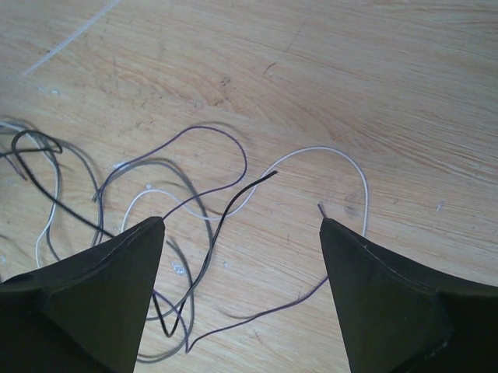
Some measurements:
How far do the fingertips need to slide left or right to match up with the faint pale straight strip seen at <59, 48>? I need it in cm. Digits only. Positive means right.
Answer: -18.9
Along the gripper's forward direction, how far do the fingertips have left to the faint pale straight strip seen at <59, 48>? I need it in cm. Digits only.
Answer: 22.4
